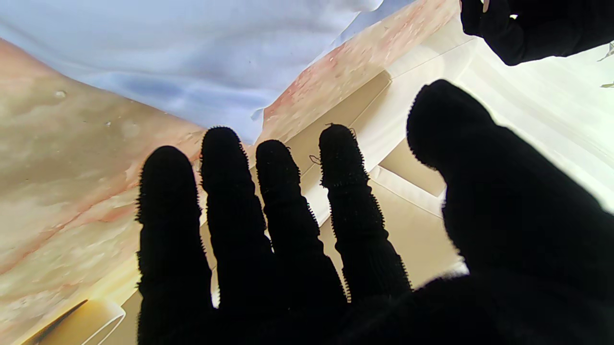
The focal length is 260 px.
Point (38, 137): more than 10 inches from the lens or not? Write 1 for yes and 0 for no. 0
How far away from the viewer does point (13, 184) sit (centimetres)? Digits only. 16.1
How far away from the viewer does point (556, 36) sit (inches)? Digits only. 7.7
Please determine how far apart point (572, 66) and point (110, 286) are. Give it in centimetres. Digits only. 106.4
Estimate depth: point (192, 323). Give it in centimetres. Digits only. 7.7
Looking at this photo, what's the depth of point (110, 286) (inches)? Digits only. 15.2
